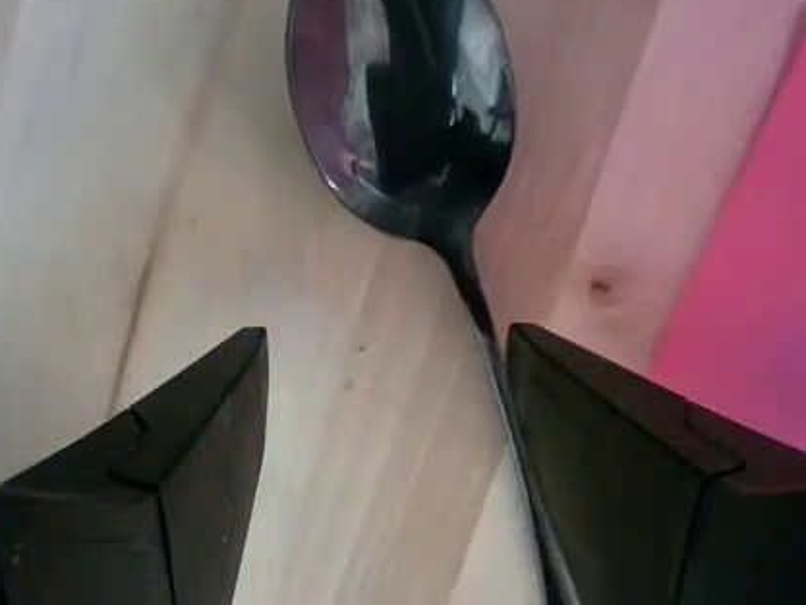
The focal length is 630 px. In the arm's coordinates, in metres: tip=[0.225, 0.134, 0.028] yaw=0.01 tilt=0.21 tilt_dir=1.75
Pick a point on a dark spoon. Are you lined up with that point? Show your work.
Dark spoon: pixel (401, 74)
Spot straight below the gripper: (394, 308)
Error right in the picture: about 0.000 m
Error up in the picture: about 0.051 m
Picture right, in the arm's axes = (cos(yaw), sin(yaw)) = (cos(0.01), sin(0.01)) = (1.000, 0.010)
Picture up, in the arm's axes = (-sin(yaw), cos(yaw)) = (-0.010, 1.000)
Move = error right * picture right + error up * picture up = 0.000 * (1.000, 0.010) + 0.051 * (-0.010, 1.000) = (-0.001, 0.051) m
Target = tip + move = (0.225, 0.134) + (-0.001, 0.051) = (0.224, 0.185) m
Length of the move = sqrt((-0.001)^2 + 0.051^2) = 0.051 m
Lined up (within 0.02 m)? 0.051 >= 0.02, so no
